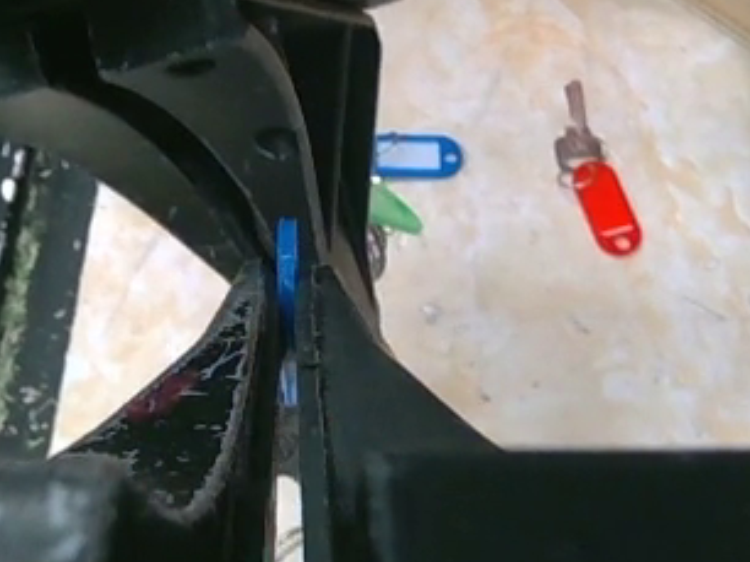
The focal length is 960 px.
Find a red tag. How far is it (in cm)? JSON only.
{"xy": [599, 185], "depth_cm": 45.5}
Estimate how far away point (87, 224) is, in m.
0.48
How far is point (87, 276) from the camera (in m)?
0.45
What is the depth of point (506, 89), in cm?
48.8
